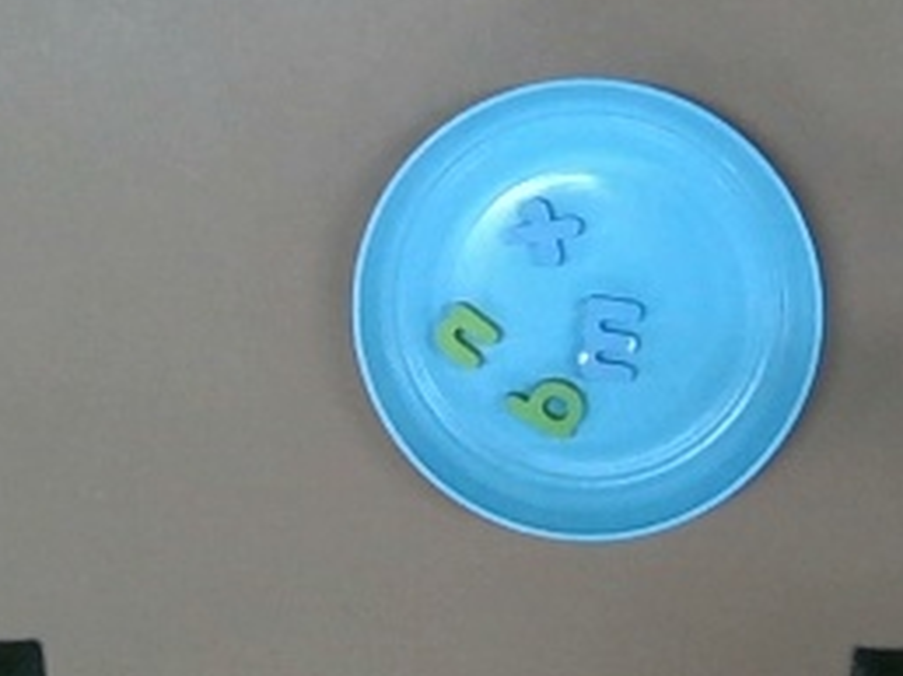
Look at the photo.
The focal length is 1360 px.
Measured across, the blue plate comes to 19.8 cm.
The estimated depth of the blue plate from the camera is 59.7 cm.
